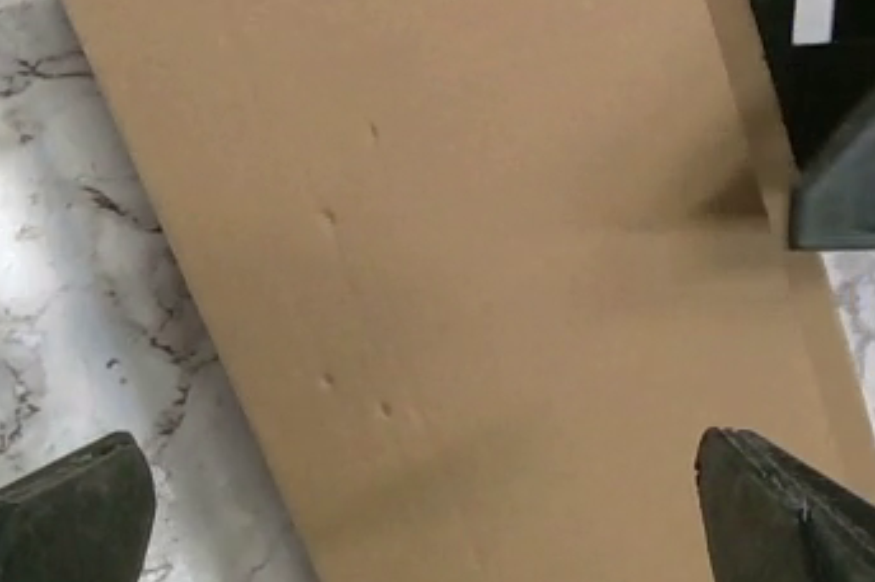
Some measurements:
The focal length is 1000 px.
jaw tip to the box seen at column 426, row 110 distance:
3.5 in.
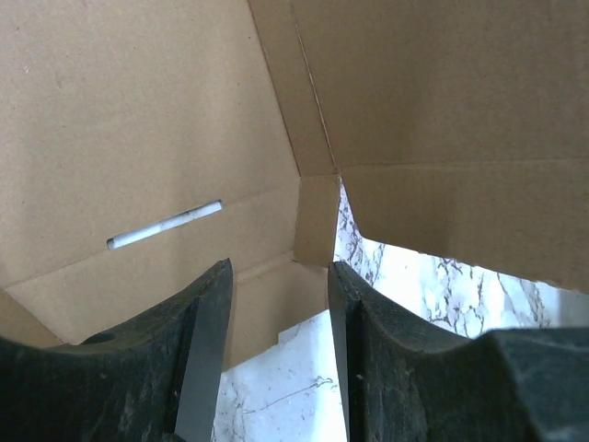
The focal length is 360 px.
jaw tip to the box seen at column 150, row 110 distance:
3.3 in.
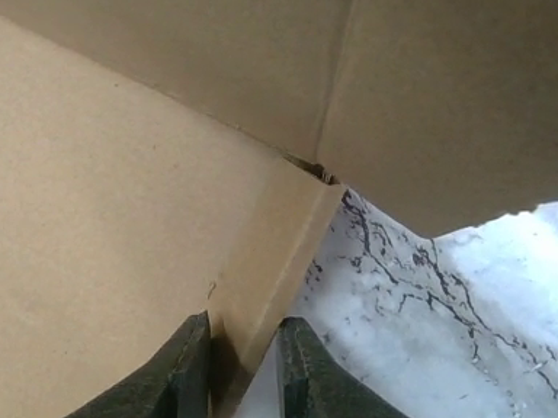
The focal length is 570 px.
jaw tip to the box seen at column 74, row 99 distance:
3.2 in.
